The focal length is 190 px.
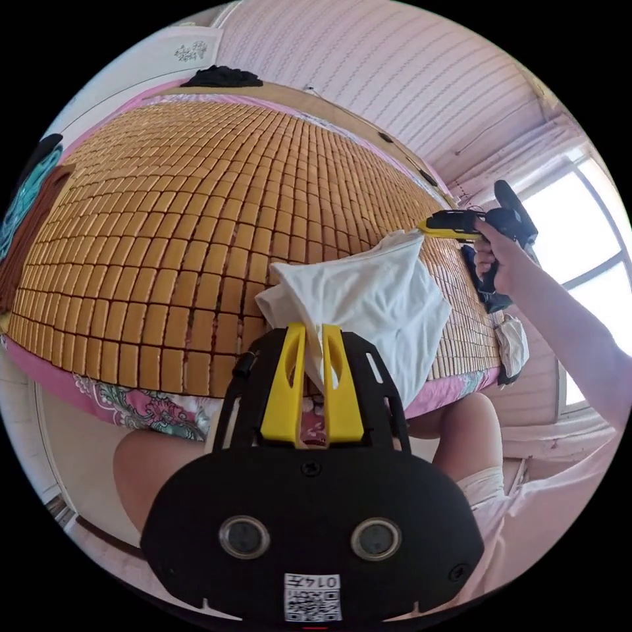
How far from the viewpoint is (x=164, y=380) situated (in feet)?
0.40

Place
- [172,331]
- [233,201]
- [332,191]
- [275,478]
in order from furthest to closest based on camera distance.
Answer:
1. [332,191]
2. [233,201]
3. [172,331]
4. [275,478]

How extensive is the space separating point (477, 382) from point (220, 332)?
633 mm

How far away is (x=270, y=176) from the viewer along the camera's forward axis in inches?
9.68

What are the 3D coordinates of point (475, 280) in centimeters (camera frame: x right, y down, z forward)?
(61.3, -16.5, 55.9)

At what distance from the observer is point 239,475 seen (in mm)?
42

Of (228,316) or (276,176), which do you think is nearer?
(228,316)

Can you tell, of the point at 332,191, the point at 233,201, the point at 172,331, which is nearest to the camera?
the point at 172,331

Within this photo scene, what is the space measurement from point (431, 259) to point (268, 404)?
50.0 centimetres

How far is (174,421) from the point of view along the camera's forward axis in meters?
0.13

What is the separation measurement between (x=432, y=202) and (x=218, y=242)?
0.93 metres

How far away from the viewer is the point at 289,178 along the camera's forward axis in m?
0.26

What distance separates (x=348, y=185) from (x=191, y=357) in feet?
1.40

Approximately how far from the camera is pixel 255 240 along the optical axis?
19.9 centimetres

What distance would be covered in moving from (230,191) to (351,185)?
0.28m

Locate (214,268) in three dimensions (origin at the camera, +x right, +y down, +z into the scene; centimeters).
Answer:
(-10.5, -5.5, 16.8)

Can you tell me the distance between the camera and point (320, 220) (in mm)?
261

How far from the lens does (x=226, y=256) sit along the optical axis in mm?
177

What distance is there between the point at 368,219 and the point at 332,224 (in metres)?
0.11

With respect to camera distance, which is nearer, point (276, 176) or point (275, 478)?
point (275, 478)

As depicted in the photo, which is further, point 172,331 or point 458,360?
point 458,360

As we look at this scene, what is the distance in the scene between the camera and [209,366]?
143mm

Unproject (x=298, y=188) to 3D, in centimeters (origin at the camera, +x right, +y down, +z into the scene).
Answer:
(-3.3, -22.4, 26.4)
